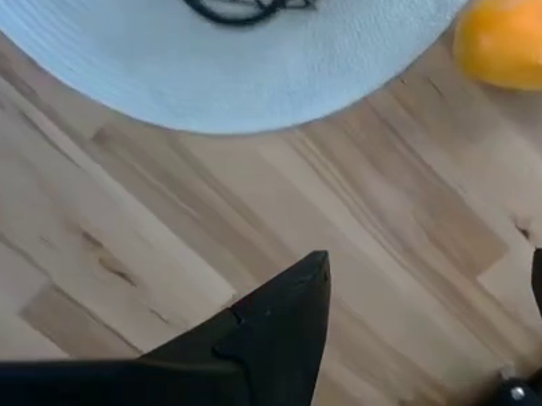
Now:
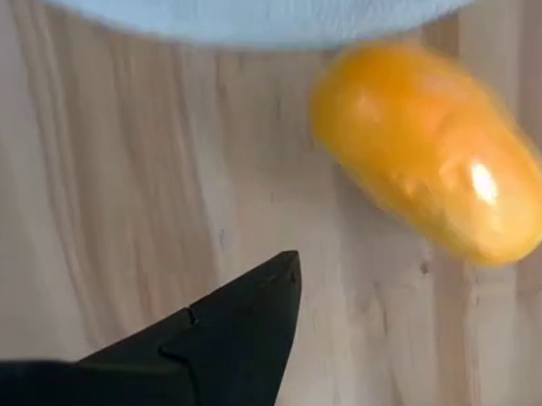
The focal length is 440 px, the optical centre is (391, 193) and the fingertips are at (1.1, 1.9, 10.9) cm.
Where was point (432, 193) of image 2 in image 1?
out of view
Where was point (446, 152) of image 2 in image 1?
out of view
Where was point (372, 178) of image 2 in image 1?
[522, 74]
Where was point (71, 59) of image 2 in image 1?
[328, 148]
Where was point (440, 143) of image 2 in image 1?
out of view
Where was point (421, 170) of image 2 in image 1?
out of view
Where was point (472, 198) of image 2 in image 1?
out of view
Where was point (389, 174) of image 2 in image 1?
[530, 59]
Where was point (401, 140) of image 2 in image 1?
[522, 40]
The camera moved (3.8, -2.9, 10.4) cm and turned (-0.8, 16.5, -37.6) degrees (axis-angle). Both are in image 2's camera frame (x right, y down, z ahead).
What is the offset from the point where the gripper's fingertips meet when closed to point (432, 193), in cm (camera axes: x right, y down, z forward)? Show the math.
Match in image 1: out of view, so can't triangulate
Estimated depth ≈ 15.3 cm
Right of the camera = (x − centre x) × depth / focal length = (432 − 391) × 15.3 / 440 = 1.4 cm
Down from the camera = (y − centre y) × depth / focal length = (193 − 193) × 15.3 / 440 = 0.0 cm
Offset = (right, down, depth) − fingertips = (1.4, 0.0, 15.3) − (1.1, 1.9, 10.9) = (0.3, -1.9, 4.4) cm
Between the fingers? no
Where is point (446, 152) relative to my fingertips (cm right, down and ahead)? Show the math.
Match in image 1: out of view, so can't triangulate
Estimated depth ≈ 15.1 cm
Right of the camera = (x − centre x) × depth / focal length = (446 − 391) × 15.1 / 440 = 1.9 cm
Down from the camera = (y − centre y) × depth / focal length = (152 − 193) × 15.1 / 440 = -1.4 cm
Offset = (right, down, depth) − fingertips = (1.9, -1.4, 15.1) − (1.1, 1.9, 10.9) = (0.8, -3.3, 4.2) cm
Between the fingers? no
